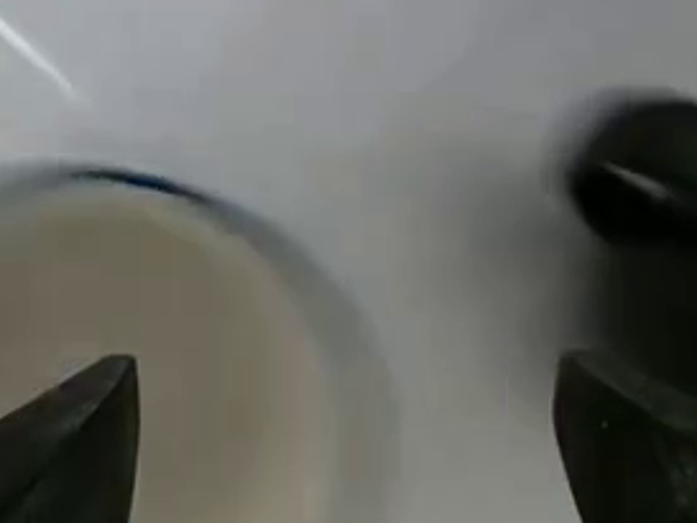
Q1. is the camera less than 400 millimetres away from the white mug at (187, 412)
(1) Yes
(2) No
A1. 1

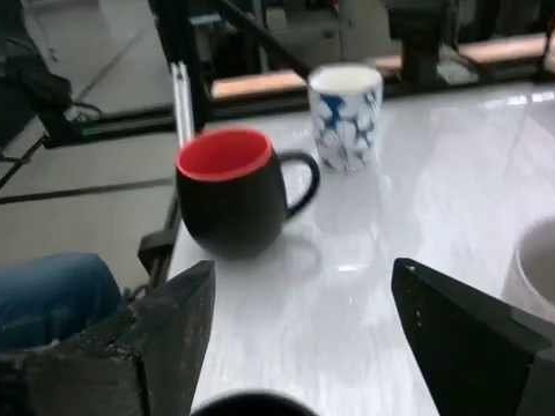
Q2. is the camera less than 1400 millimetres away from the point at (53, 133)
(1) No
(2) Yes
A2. 2

